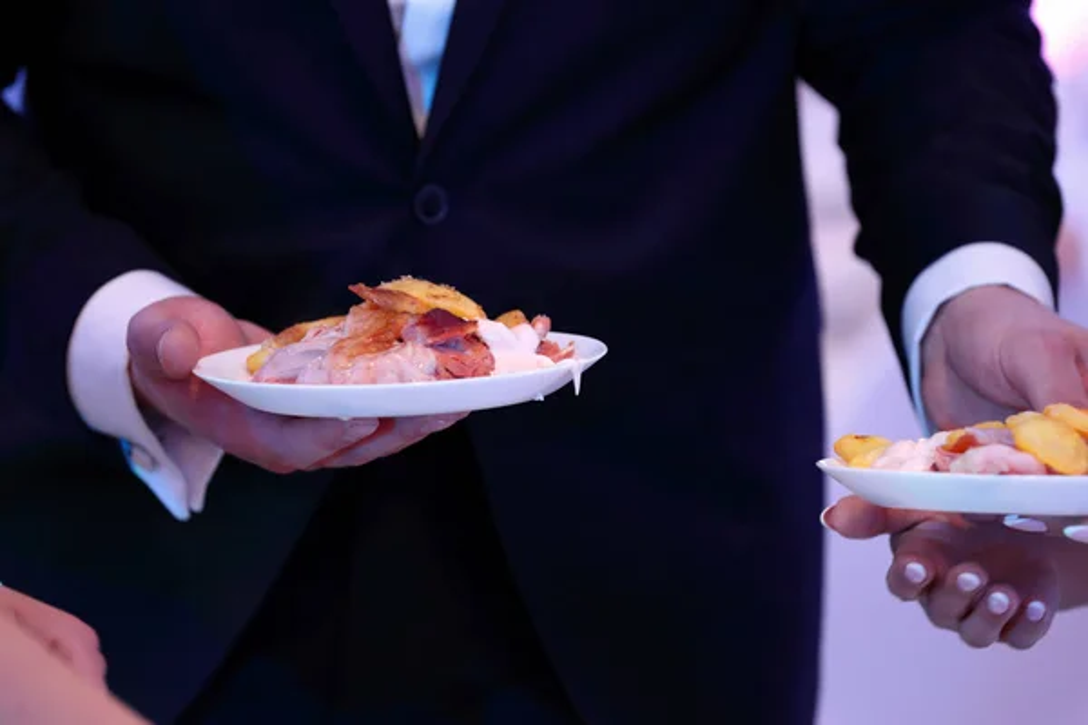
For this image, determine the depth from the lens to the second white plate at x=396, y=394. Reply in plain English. It's about 81.3 centimeters away.
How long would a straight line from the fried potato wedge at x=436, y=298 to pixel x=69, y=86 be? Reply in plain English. approx 31.4 centimeters
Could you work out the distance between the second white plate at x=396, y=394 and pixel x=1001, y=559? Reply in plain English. It's about 31.6 centimeters.
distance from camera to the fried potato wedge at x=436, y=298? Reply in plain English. Looks like 92.4 centimeters.
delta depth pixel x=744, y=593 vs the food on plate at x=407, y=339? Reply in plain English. Estimated 21.2 centimeters.
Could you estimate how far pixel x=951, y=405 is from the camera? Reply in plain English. The depth is 102.7 centimeters.
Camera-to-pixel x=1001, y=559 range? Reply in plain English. It's roughly 90.6 centimeters from the lens.
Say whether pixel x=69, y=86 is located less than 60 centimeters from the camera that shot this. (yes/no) no
